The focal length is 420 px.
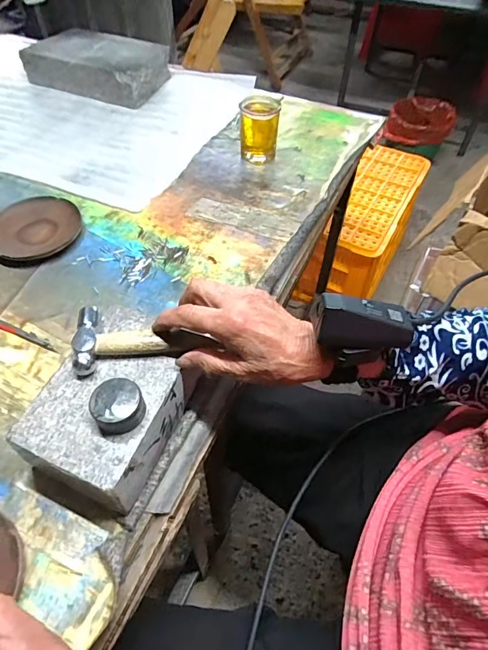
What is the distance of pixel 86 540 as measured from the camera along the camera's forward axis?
12.79 inches

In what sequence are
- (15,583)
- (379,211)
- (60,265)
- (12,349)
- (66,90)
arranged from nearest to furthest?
(15,583), (12,349), (60,265), (66,90), (379,211)

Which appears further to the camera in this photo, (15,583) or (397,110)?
(397,110)

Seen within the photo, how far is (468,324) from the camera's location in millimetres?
340

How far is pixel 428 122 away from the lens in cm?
158.5

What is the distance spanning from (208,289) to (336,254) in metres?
0.742

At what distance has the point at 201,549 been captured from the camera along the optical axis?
79.5cm

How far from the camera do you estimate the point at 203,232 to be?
1.806 feet

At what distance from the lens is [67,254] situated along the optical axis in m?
0.525

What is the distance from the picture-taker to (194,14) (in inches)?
82.83

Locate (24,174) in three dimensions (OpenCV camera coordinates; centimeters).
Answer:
(-32.8, -22.5, 62.3)

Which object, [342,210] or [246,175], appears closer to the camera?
[246,175]

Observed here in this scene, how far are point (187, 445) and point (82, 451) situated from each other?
93mm

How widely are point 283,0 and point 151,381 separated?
232.2cm

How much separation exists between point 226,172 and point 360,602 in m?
0.557

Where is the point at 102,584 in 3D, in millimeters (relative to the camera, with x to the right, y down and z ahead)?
(-103, 189, 304)

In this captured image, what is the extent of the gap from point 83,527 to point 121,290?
257 mm

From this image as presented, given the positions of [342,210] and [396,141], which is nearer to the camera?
[342,210]

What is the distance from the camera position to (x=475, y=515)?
220 mm

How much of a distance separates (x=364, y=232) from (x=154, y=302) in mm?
692

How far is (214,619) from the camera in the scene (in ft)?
1.291

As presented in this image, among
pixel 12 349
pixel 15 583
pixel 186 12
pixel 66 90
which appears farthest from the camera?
pixel 186 12

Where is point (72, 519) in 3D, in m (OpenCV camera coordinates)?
(-0.137, 0.156, 0.335)
